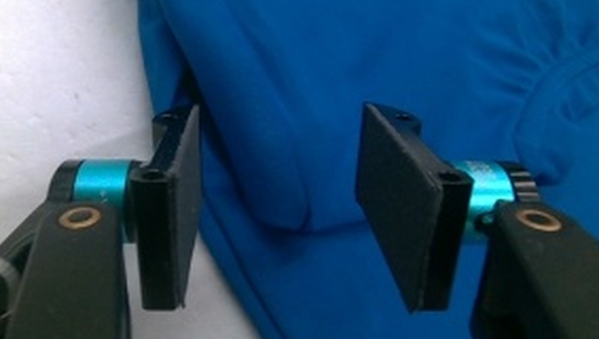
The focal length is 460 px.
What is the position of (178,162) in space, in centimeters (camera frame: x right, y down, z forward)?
(-2.1, -0.1, 7.6)

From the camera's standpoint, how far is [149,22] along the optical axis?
4.97 inches

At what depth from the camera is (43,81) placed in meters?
0.110

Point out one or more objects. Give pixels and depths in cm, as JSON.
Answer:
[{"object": "shirt", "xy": [428, 11], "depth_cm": 17.6}]

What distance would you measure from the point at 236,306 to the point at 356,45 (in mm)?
88

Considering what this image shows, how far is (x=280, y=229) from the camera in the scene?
122 millimetres

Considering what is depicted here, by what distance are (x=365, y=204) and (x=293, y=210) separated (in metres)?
0.025

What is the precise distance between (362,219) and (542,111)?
10.0 centimetres

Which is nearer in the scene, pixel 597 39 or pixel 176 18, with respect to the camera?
pixel 176 18

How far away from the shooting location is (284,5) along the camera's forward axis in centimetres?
13.2

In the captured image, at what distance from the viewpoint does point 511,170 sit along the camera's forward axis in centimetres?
8.7

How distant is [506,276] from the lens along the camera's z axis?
0.232 feet

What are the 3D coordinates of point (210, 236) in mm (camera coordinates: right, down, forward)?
(-23, 17, 115)

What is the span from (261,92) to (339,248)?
0.050m

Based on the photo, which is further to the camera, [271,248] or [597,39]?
[597,39]

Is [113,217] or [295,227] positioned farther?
[295,227]

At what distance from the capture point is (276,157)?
11.2cm

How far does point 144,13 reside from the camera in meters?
0.128
